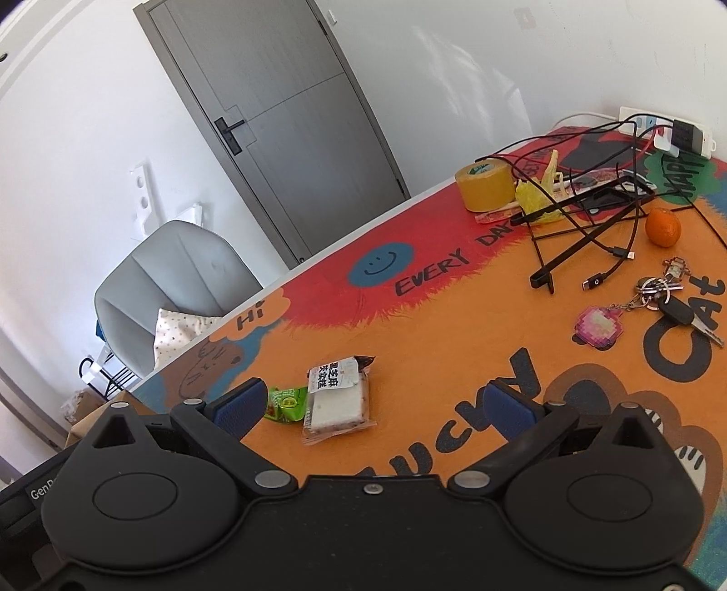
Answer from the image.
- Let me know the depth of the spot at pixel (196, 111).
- approx. 4.5ft
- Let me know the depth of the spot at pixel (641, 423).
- approx. 0.2ft
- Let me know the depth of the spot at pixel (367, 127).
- approx. 5.6ft
